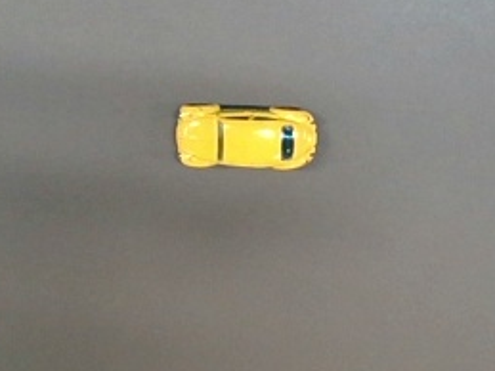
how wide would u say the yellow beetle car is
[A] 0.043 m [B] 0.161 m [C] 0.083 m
A
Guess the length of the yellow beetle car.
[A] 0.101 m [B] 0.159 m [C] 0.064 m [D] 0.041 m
A
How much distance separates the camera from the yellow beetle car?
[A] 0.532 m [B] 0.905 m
A
